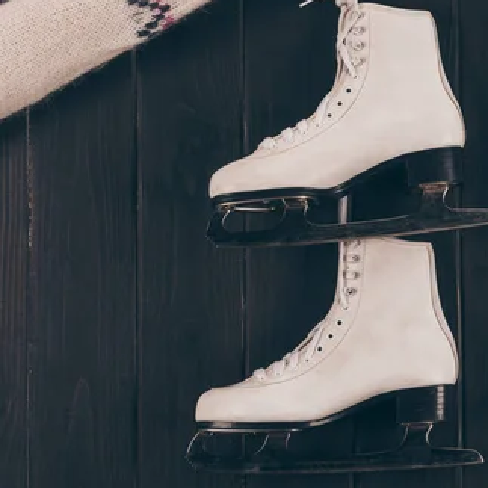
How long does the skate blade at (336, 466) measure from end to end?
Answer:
29 cm
